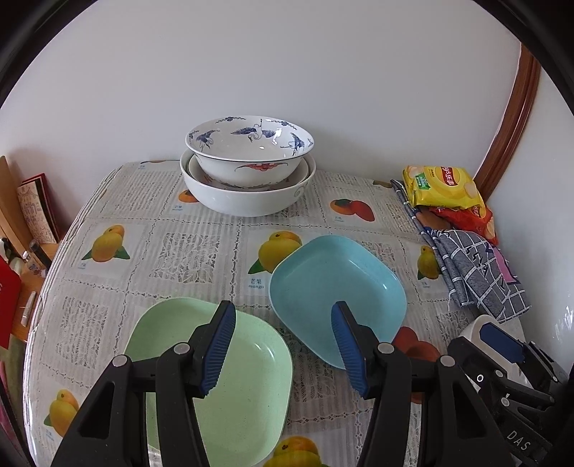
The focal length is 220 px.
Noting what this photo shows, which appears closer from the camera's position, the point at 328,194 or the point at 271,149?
the point at 271,149

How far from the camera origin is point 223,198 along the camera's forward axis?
0.806ft

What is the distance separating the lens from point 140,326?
15.9 centimetres

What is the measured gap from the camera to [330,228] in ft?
1.043

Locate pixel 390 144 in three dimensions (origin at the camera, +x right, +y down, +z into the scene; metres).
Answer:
(0.238, -0.235, 0.408)

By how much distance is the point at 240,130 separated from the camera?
1.107 feet

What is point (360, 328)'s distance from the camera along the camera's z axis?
0.290ft

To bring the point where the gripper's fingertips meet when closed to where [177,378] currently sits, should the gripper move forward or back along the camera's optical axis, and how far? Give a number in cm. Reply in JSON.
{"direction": "back", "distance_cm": 7.3}

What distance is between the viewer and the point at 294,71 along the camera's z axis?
294 mm

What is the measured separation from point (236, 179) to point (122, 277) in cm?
18.5

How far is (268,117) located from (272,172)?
0.160 meters

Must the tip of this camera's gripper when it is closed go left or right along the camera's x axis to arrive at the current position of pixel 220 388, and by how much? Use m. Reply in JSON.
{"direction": "left", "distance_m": 0.056}

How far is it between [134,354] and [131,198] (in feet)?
0.878

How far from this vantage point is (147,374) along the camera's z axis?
6.2 cm

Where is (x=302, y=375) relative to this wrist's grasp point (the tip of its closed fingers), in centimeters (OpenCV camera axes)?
(1.9, 8.6, 5.8)

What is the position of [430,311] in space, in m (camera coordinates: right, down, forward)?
(0.208, 0.087, 0.254)

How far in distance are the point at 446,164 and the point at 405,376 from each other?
61.9cm

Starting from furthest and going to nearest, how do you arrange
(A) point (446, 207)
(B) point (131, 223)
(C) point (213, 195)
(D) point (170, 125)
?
(A) point (446, 207), (D) point (170, 125), (B) point (131, 223), (C) point (213, 195)

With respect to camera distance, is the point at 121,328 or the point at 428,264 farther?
the point at 428,264

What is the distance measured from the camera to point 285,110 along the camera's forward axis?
349mm

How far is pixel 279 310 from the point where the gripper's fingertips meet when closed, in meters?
0.082

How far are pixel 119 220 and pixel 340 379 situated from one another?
0.361 meters

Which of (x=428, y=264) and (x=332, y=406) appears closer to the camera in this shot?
(x=332, y=406)

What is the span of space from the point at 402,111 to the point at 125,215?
1.826 ft

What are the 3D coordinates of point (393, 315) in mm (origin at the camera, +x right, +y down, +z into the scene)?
(126, 75, 223)

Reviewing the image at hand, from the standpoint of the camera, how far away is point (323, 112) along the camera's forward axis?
1.169 feet

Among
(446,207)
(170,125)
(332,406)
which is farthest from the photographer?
(446,207)
